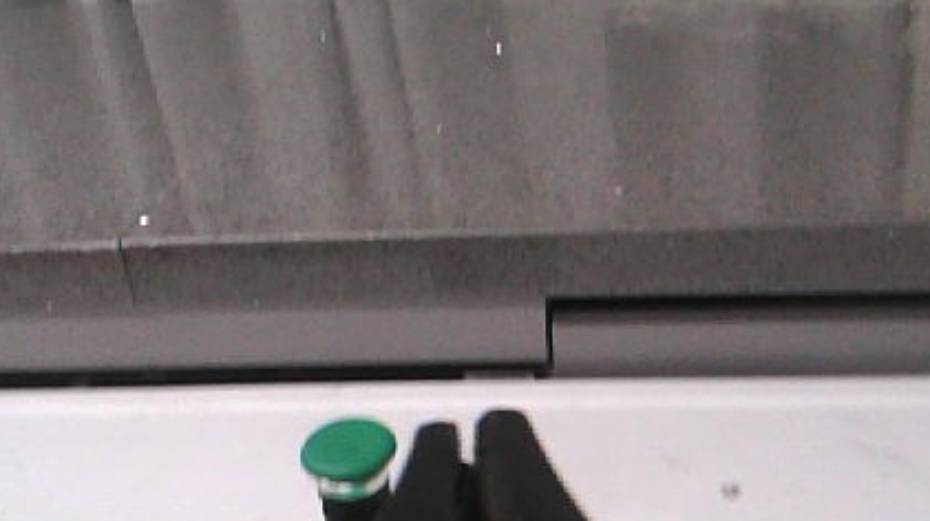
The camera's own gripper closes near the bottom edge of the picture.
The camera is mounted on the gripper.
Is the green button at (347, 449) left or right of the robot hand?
left
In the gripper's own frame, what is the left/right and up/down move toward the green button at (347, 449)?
50 mm to the left; 174 mm down
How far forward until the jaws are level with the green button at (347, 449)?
274 mm
